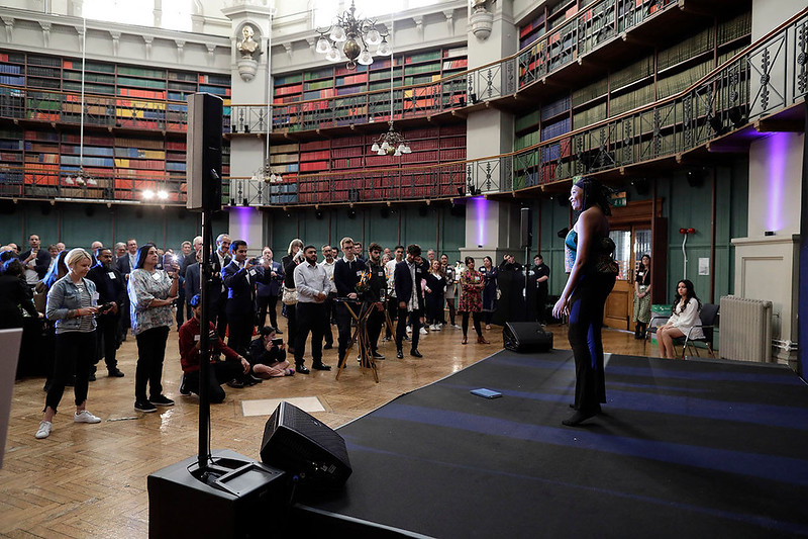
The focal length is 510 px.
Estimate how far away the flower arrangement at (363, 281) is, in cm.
516.4
